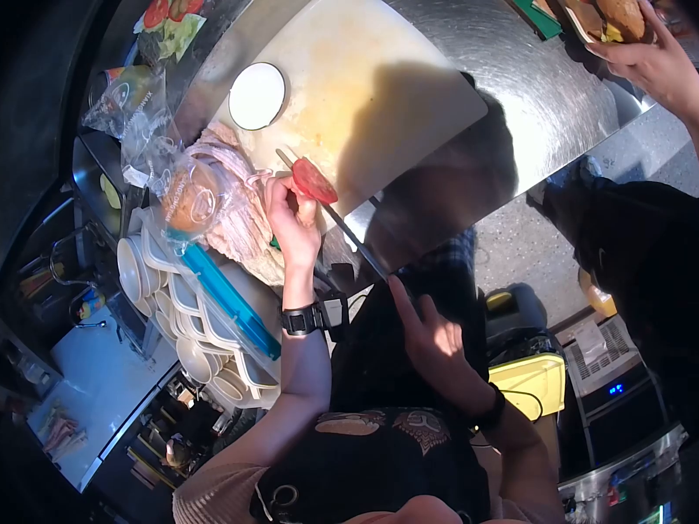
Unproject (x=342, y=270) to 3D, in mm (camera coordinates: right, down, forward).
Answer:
(-11, 14, 423)

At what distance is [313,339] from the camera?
356 mm

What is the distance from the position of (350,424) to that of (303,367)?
10.8 cm

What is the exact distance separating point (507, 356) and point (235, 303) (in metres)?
0.826

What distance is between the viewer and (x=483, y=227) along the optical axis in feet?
3.390

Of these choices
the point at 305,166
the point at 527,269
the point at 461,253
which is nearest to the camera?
the point at 305,166

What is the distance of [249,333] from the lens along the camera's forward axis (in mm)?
384

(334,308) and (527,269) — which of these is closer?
(334,308)

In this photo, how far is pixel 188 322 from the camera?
1.195 feet

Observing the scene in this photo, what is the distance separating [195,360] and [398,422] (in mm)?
453

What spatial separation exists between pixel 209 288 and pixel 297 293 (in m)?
0.148

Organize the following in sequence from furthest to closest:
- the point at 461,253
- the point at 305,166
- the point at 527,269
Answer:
the point at 527,269, the point at 461,253, the point at 305,166

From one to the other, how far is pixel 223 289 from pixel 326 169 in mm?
235

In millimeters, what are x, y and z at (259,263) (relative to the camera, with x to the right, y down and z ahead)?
(-149, 2, 426)

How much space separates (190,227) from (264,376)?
288mm

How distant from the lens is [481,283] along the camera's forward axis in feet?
3.740

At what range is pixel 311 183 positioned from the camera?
0.313 m

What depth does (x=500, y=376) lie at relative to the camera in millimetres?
724

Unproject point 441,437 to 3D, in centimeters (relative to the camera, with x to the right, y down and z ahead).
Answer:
(10.1, 19.8, 24.1)

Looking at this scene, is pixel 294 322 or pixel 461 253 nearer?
pixel 294 322

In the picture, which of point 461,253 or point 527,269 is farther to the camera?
point 527,269

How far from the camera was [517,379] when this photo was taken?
27.15 inches

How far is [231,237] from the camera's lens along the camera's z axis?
35.6 centimetres
